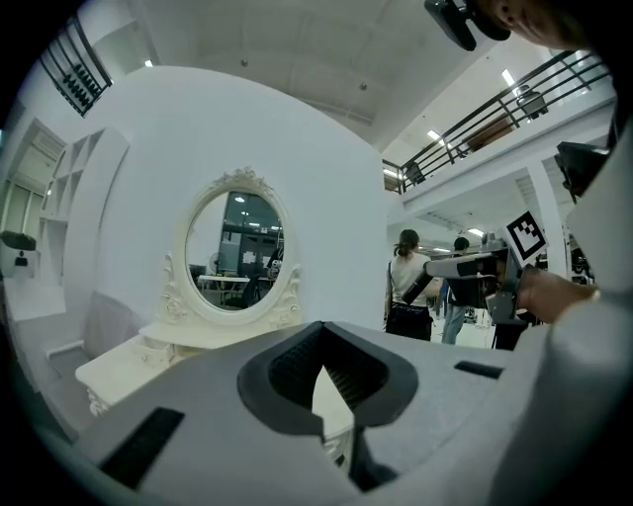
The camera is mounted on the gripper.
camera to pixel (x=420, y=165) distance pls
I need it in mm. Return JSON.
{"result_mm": 2835}
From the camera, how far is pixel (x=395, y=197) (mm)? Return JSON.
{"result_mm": 3022}
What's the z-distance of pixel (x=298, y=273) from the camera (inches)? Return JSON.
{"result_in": 26.1}
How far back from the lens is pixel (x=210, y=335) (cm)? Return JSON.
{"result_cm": 50.3}
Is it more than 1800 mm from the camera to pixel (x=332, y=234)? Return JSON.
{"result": false}
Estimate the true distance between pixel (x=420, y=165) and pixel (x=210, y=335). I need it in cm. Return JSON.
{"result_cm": 441.1}
